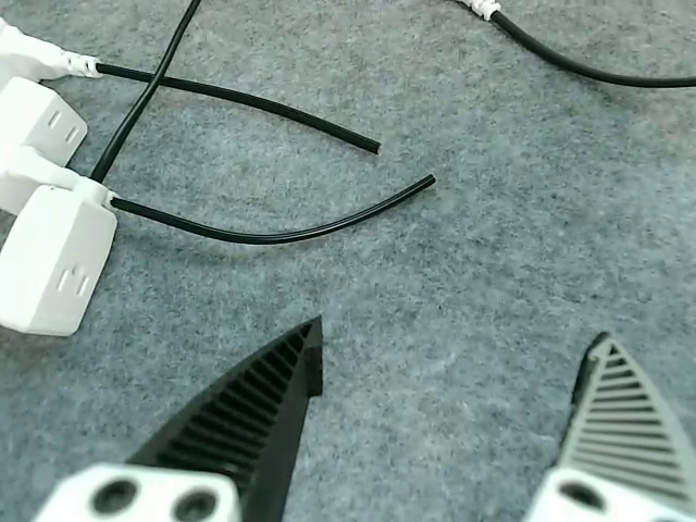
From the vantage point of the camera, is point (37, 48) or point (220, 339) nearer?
point (220, 339)

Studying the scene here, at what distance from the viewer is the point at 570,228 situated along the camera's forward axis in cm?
18.6

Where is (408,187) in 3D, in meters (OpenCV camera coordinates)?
(0.024, -0.029, 0.191)

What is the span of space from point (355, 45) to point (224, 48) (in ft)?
0.197

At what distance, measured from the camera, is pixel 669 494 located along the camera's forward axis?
73mm

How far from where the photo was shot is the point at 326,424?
0.163 metres

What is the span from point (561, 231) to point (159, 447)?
0.158 meters

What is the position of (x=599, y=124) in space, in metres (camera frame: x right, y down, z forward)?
(0.104, -0.057, 0.204)

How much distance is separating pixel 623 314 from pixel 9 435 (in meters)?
0.215

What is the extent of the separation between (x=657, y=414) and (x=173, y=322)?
0.488ft

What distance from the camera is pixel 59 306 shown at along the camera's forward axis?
0.163 metres

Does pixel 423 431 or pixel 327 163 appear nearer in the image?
pixel 423 431

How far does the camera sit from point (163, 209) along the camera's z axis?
196mm

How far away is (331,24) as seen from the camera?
0.753 ft

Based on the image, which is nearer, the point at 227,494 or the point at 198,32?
the point at 227,494

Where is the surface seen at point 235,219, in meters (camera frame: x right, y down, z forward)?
(-0.044, -0.017, 0.193)

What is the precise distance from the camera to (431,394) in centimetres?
16.5

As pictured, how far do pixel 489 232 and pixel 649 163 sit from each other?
7.2 centimetres

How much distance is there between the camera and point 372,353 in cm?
17.1

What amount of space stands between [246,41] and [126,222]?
10.1cm

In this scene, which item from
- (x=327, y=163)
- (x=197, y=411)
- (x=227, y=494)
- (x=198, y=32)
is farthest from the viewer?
(x=198, y=32)

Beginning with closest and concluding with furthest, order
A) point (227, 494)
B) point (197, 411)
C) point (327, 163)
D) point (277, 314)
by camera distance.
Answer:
point (227, 494), point (197, 411), point (277, 314), point (327, 163)

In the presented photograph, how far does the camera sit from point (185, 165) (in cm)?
20.3
